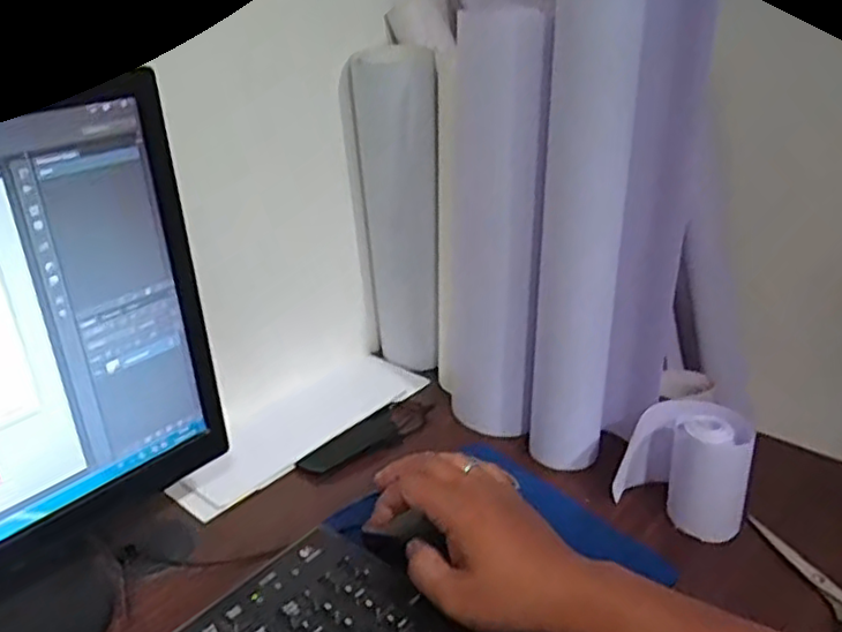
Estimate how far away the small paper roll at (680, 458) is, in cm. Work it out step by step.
Endpoints: (629, 440), (748, 488)
Actual size ≈ 10.0 cm
Size in pixels = √((748 - 629)² + (488 - 440)²) = 128 px
Focal length ≈ 740 px
Depth = focal length × actual size / size in pixels = 740 × 10.0 / 128 = 57.8 cm
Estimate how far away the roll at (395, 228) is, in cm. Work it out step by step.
Endpoints: (389, 44), (389, 361)
Actual size ≈ 31.4 cm
Size in pixels = 361 - 44 = 317 px
Depth = focal length × actual size / size in pixels = 740 × 31.4 / 317 = 73.3 cm
